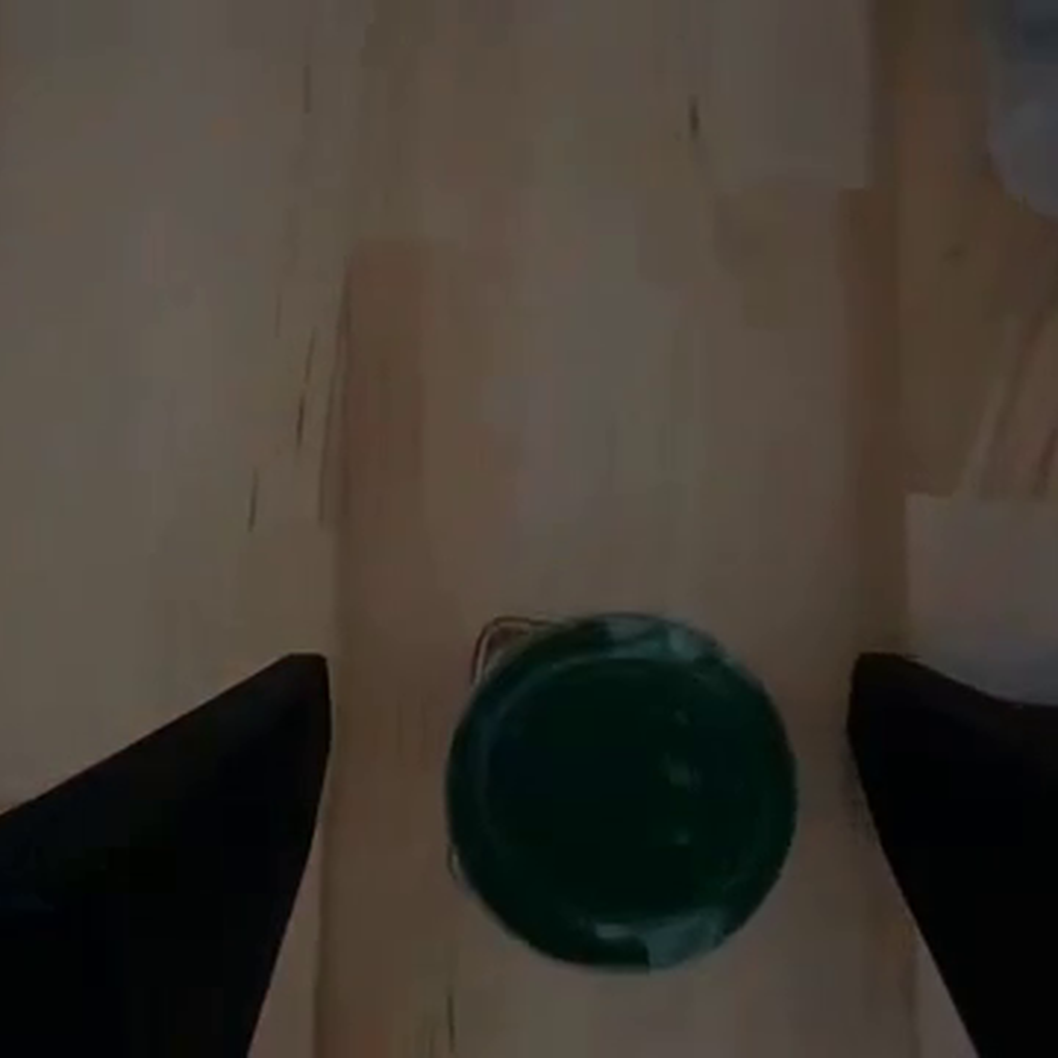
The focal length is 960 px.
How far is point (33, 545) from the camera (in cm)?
23.0
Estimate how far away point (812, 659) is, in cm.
22.7
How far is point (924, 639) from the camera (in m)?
0.228
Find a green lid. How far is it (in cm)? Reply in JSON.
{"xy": [618, 768], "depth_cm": 11.9}
